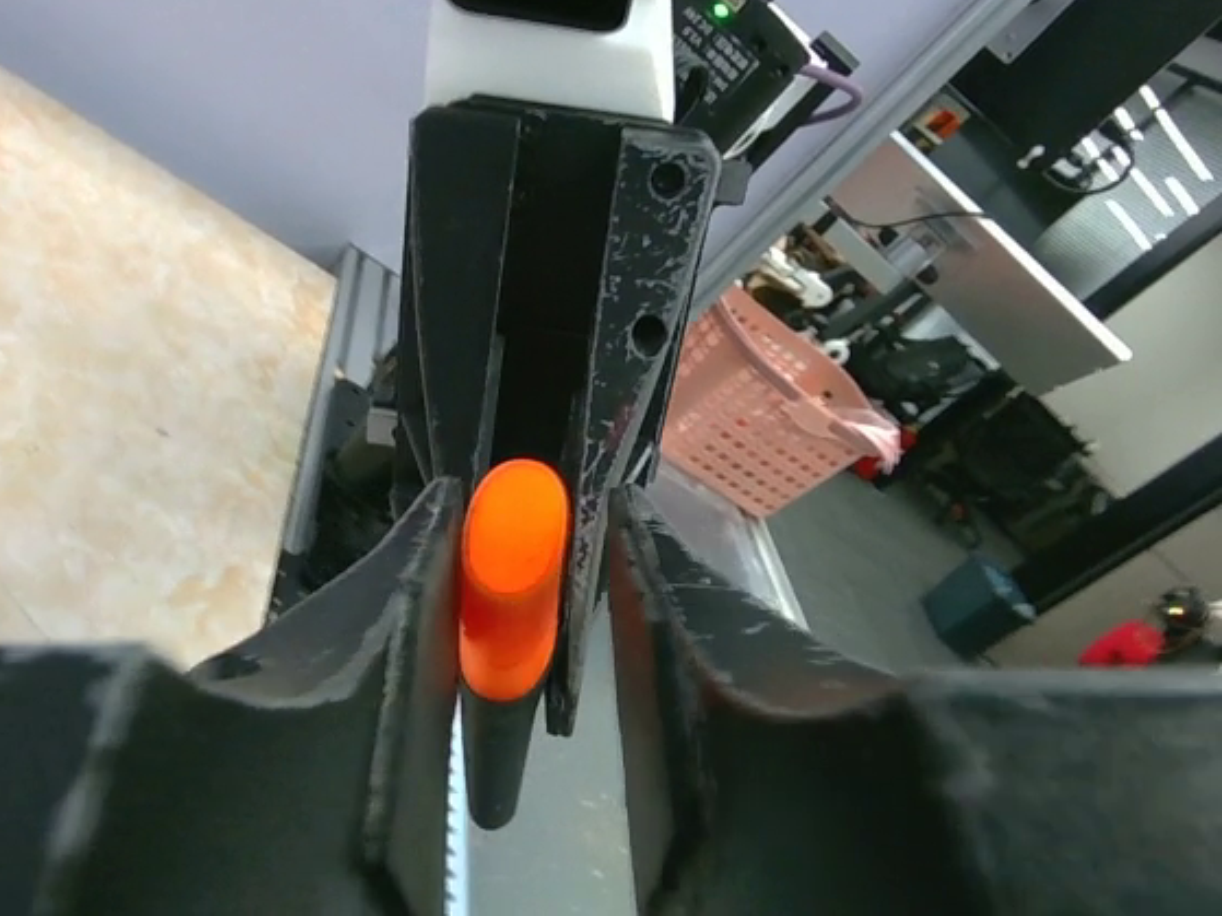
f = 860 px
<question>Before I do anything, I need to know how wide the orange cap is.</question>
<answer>0.014 metres.</answer>
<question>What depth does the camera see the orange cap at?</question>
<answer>0.130 metres.</answer>
